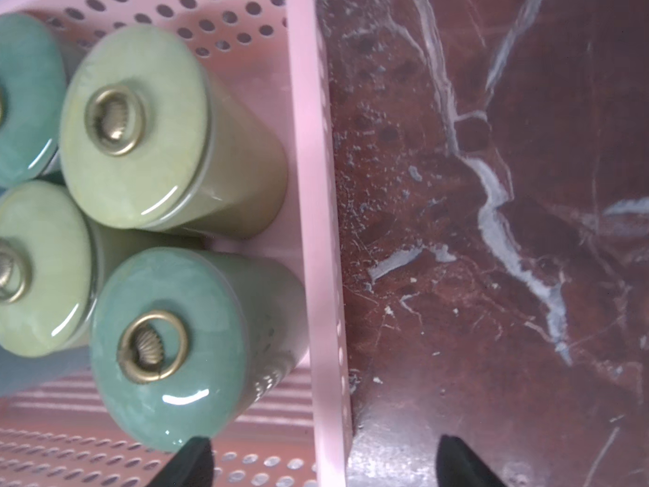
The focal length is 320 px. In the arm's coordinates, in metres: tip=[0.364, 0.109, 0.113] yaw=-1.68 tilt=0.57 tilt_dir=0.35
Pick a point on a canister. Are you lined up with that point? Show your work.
Canister: at (173, 161)
Spot straight below the gripper: (338, 427)
Gap right in the picture ≈ -0.062 m
Gap up in the picture ≈ 0.092 m
Picture right, in the arm's axes = (cos(yaw), sin(yaw)) = (cos(-1.68), sin(-1.68)) = (-0.109, -0.994)
Picture up, in the arm's axes = (-sin(yaw), cos(yaw)) = (0.994, -0.109)
Move = gap right × picture right + gap up × picture up = -0.062 × (-0.109, -0.994) + 0.092 × (0.994, -0.109) = (0.098, 0.052) m
Goal = tip + move = (0.364, 0.109) + (0.098, 0.052) = (0.462, 0.161) m
Length of the move = √(0.098² + 0.052²) = 0.111 m
Lined up (within 0.02 m)? 0.111 ≥ 0.02, so no
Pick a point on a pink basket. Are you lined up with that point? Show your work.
Pink basket: at (30, 462)
Spot straight below the gripper: (338, 427)
Gap right in the picture ≈ -0.219 m
Gap up in the picture ≈ -0.063 m
Picture right, in the arm's axes = (cos(yaw), sin(yaw)) = (cos(-1.68), sin(-1.68)) = (-0.109, -0.994)
Picture up, in the arm's axes = (-sin(yaw), cos(yaw)) = (0.994, -0.109)
Move = gap right × picture right + gap up × picture up = -0.219 × (-0.109, -0.994) + (-0.063) × (0.994, -0.109) = (-0.039, 0.225) m
Goal = tip + move = (0.364, 0.109) + (-0.039, 0.225) = (0.325, 0.334) m
Length of the move = √((-0.039)² + 0.225²) = 0.228 m
Lined up (within 0.02 m)? 0.228 ≥ 0.02, so no
